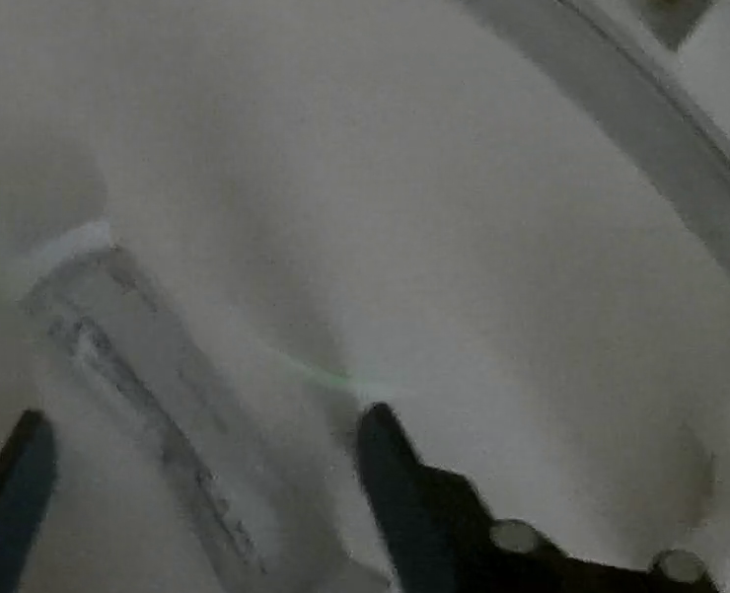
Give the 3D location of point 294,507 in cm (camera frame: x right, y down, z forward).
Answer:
(-1.4, 4.5, 12.5)

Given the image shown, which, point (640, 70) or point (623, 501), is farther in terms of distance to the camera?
point (640, 70)

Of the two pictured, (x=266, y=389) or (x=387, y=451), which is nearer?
(x=387, y=451)

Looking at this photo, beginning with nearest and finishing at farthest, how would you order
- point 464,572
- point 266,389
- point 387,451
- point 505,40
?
point 464,572
point 387,451
point 266,389
point 505,40

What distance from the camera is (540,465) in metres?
0.141

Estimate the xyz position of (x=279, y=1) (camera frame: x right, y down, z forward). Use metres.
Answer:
(-0.022, -0.089, 0.168)

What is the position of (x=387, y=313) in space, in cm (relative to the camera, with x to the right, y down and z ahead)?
(0.5, 0.4, 14.3)

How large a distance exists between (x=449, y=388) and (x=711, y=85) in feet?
0.557

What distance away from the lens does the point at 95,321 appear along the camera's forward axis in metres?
0.127

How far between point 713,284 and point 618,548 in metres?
0.086

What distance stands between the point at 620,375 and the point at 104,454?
130 mm

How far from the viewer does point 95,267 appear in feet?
0.428

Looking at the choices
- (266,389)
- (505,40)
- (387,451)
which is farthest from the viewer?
(505,40)

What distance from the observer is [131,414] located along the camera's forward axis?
123 mm

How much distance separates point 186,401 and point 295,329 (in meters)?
0.029

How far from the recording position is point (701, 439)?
15.4 cm

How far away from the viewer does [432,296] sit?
147 mm

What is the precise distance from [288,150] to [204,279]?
0.134 feet

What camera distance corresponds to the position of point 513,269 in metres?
0.155

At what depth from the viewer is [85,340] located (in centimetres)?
12.5

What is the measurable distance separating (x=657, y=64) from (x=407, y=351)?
5.87 inches

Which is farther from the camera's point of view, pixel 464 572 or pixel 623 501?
pixel 623 501

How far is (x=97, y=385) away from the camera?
12.2cm
